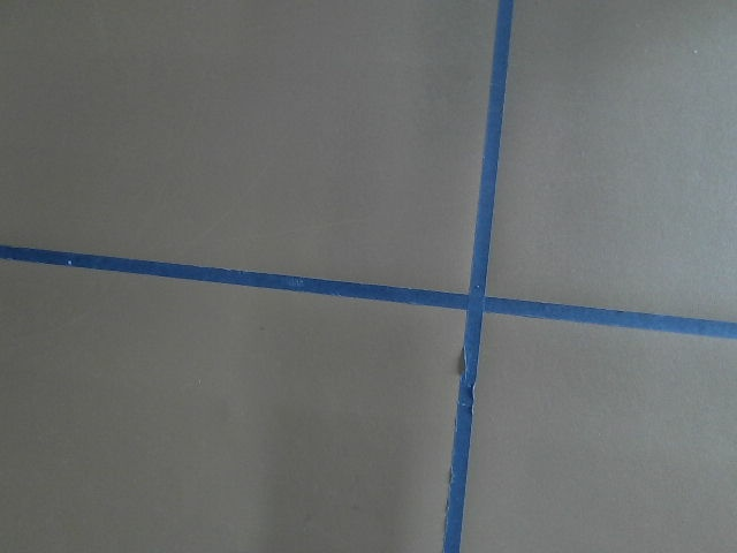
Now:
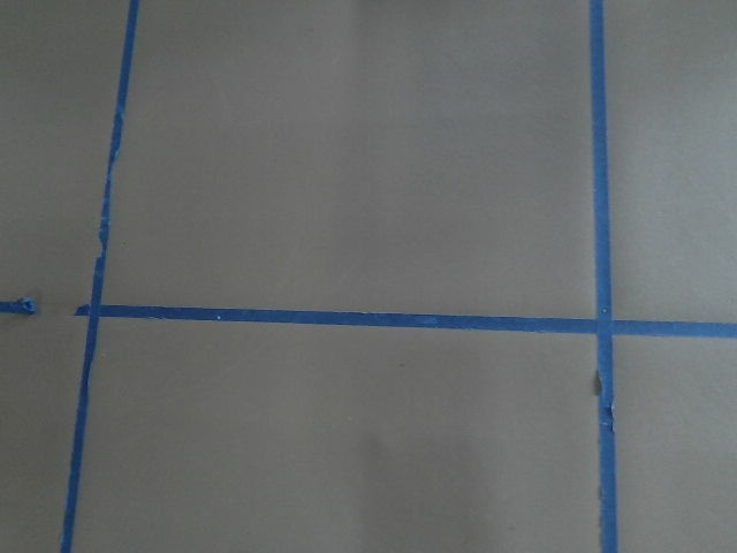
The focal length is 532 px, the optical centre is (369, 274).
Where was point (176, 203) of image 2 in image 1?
[34, 130]
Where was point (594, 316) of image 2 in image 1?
[467, 291]
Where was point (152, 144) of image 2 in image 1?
[13, 62]
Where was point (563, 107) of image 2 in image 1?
[461, 63]
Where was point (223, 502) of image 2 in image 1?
[59, 462]
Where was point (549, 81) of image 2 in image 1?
[450, 33]
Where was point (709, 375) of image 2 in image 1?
[576, 361]
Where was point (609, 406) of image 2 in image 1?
[471, 386]
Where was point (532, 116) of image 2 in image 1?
[428, 70]
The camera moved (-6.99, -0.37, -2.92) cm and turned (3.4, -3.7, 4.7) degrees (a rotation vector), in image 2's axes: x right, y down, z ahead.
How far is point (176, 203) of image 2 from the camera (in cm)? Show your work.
Same point in image 1: (34, 130)
Lens distortion: small
Without the rotation = (34, 130) rotated by (-3.4, 3.7, -4.7) degrees = (75, 193)
Parallax in x = 75 − 176 = -101 px
Pixels from centre = 75 − 369 = -294 px
Depth = (focal length × move right − pixels from centre × move ahead) / parallax = (532 × (-6.99) − (-294) × (-2.92)) / (-101) = (-3718.68 − 858.48) / (-101) = -4577.16 / (-101) = 45.3 cm
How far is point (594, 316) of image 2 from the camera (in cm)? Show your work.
Same point in image 1: (467, 291)
Lens distortion: small
Without the rotation = (467, 291) rotated by (-3.4, 3.7, -4.7) degrees = (506, 313)
Parallax in x = 506 − 594 = -88 px
Pixels from centre = 506 − 369 = 137 px
Depth = (focal length × move right − pixels from centre × move ahead) / parallax = (532 × (-6.99) − 137 × (-2.92)) / (-88) = (-3718.68 − (-400.04)) / (-88) = -3318.64 / (-88) = 37.7 cm
